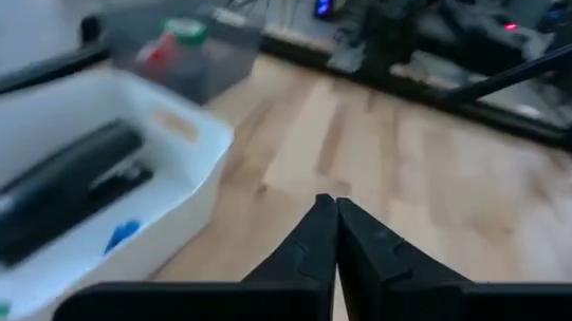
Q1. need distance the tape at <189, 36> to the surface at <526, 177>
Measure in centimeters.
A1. 50.6 centimeters

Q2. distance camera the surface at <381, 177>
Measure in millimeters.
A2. 392 millimeters

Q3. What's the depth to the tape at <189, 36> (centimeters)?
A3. 45.5 centimeters

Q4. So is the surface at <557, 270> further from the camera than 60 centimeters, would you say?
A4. nope

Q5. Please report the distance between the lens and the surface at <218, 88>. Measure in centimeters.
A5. 46.2 centimeters

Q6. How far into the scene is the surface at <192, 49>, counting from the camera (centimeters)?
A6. 44.9 centimeters

